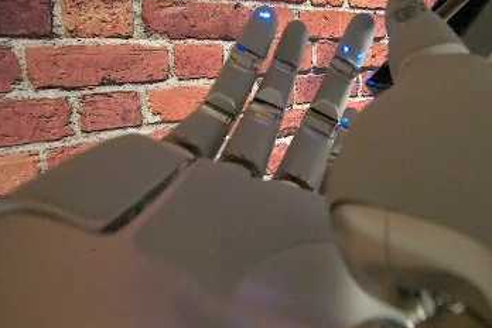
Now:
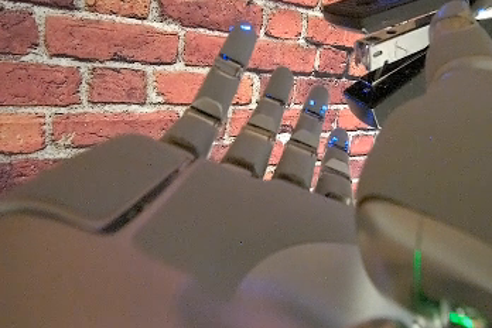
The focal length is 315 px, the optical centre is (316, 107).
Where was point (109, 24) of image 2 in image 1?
[93, 48]
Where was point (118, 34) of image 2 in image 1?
[104, 57]
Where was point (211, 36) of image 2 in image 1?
[201, 45]
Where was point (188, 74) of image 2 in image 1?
[183, 88]
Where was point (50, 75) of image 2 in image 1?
[38, 109]
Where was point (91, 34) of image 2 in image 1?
[75, 61]
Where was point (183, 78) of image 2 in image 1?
[177, 93]
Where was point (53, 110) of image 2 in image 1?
[46, 146]
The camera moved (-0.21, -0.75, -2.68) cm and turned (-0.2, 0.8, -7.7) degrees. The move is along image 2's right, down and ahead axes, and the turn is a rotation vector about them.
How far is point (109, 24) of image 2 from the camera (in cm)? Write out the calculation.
Same point in image 1: (93, 48)
Lens distortion: small, but non-square pixels can throw off triangulation
Depth ≈ 48.9 cm
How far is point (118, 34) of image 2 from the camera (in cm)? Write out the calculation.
Same point in image 1: (104, 57)
Lens distortion: small, but non-square pixels can throw off triangulation
Depth ≈ 50.0 cm
